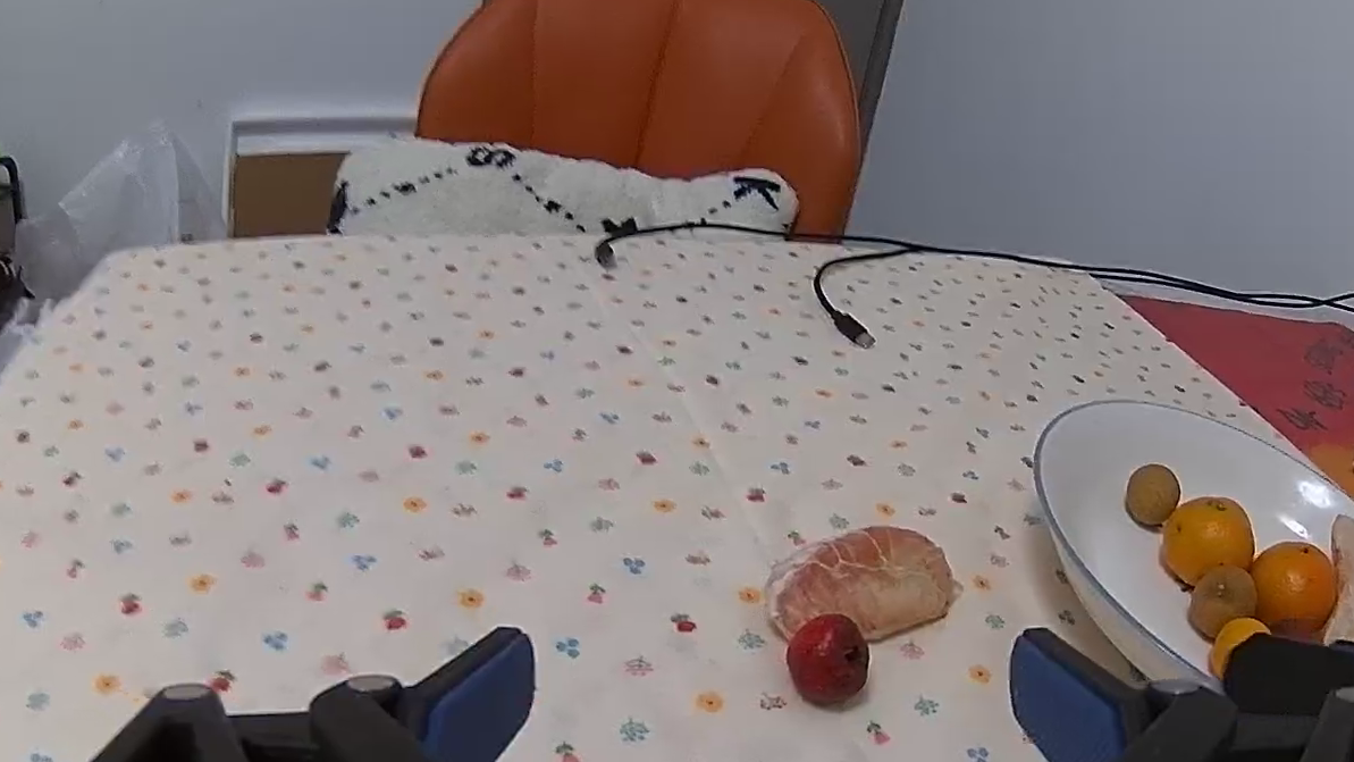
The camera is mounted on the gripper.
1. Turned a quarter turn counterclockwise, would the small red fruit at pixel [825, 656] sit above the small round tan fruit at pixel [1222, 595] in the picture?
No
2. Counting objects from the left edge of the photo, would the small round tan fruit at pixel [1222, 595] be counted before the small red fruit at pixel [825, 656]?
No
